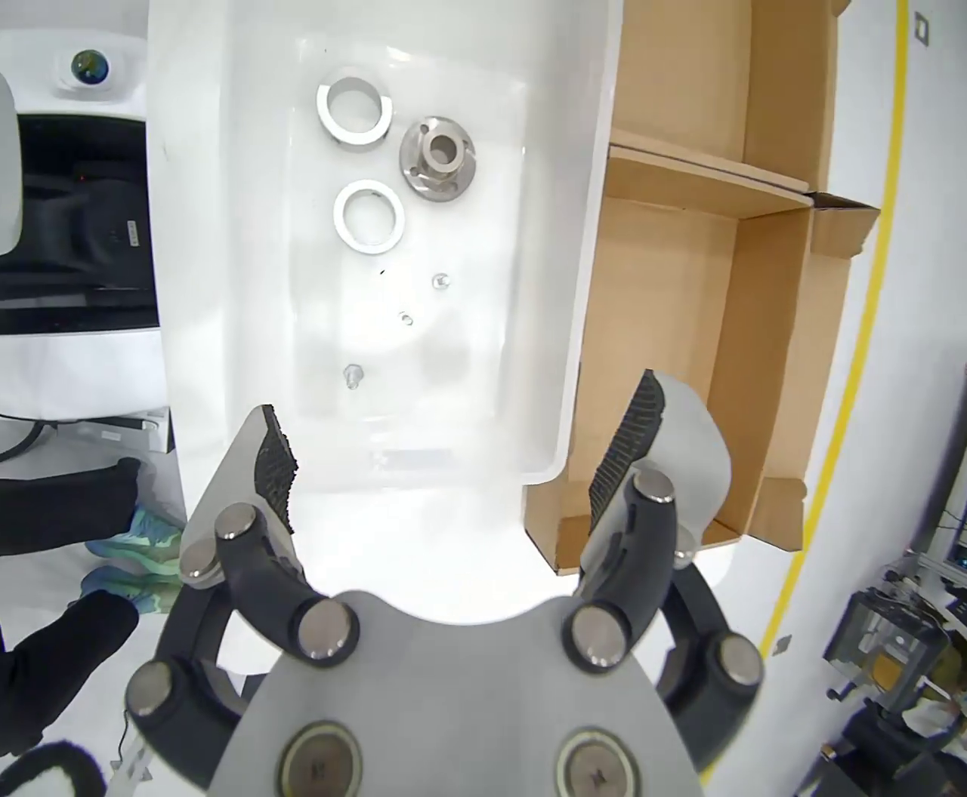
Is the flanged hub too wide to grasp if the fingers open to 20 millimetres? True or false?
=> True.
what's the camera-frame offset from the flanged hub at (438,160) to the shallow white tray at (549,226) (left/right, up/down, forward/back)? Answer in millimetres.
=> right 81 / down 40 / forward 15
